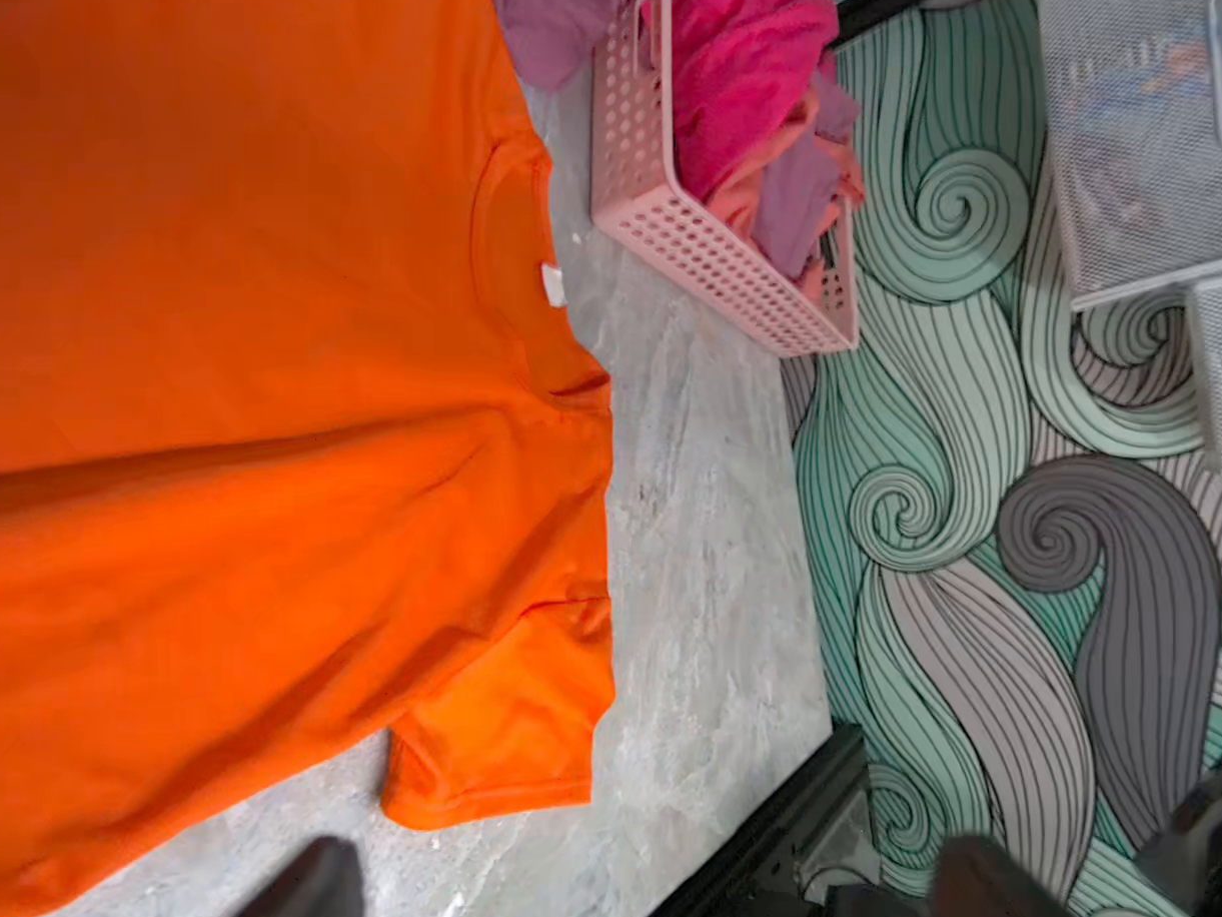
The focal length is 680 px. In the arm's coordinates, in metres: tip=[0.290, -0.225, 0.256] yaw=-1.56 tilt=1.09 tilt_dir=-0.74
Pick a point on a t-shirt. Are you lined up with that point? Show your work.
T-shirt: pixel (156, 439)
Spot straight below the gripper: (98, 742)
Offset right in the image ≈ 0.002 m
Offset up in the image ≈ 0.107 m
Image right, in the arm's axes = (cos(yaw), sin(yaw)) = (cos(-1.56), sin(-1.56)) = (0.011, -1.000)
Image up, in the arm's axes = (-sin(yaw), cos(yaw)) = (1.000, 0.011)
Move = offset right · image right + offset up · image up = 0.002 · (0.011, -1.000) + 0.107 · (1.000, 0.011) = (0.107, -0.001) m
Target = tip + move = (0.290, -0.225) + (0.107, -0.001) = (0.397, -0.226) m
Length of the move = √(0.107² + (-0.001)²) = 0.107 m
Lined up (within 0.02 m)? 0.107 ≥ 0.02, so no
